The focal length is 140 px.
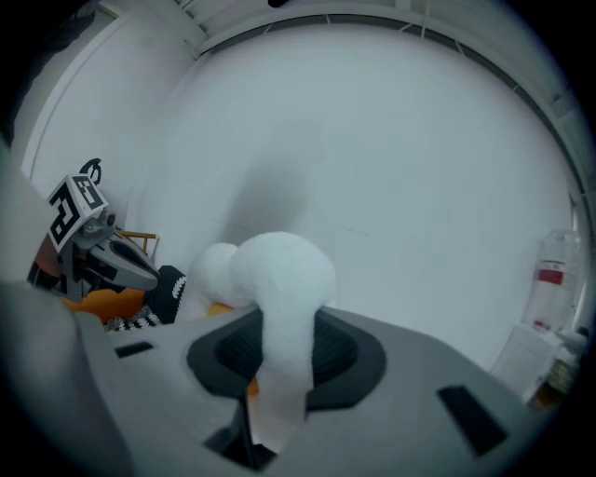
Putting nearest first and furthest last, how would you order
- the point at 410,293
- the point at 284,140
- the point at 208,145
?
the point at 410,293
the point at 284,140
the point at 208,145

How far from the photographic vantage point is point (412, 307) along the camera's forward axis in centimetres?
34.5

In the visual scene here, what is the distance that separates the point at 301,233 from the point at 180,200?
65.5 cm

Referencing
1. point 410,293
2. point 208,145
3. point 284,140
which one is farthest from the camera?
point 208,145

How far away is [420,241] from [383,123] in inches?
17.55

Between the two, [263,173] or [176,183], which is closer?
[263,173]

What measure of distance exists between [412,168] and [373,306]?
0.475m

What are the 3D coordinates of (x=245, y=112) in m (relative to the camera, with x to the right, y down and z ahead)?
(-0.231, -0.621, 0.539)

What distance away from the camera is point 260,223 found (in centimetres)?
48.6

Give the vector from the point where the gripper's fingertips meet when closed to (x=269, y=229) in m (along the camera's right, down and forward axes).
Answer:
(-0.071, -0.082, 0.370)

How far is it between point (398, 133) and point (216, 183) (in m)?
0.749

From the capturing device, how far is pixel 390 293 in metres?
0.369

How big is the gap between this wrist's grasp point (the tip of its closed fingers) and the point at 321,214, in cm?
36.7

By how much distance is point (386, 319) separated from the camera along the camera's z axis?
366 millimetres

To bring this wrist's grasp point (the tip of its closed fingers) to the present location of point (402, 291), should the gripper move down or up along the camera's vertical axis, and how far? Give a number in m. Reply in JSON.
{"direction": "down", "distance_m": 0.112}

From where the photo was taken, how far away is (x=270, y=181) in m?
0.484

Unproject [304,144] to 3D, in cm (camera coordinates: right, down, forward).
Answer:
(4.3, -34.0, 45.9)

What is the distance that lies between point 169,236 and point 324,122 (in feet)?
3.005

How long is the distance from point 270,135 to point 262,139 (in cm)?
3.8

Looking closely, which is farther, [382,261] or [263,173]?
[263,173]

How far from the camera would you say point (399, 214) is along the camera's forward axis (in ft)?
1.222

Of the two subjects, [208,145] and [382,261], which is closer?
[382,261]

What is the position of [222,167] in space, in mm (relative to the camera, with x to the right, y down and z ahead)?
(-308, -312, 545)

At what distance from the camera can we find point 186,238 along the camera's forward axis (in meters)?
0.578

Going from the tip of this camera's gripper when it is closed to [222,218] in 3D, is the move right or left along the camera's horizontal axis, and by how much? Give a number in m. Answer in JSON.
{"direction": "left", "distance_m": 0.273}

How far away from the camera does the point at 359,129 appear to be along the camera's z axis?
409 millimetres

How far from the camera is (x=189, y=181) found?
598 mm
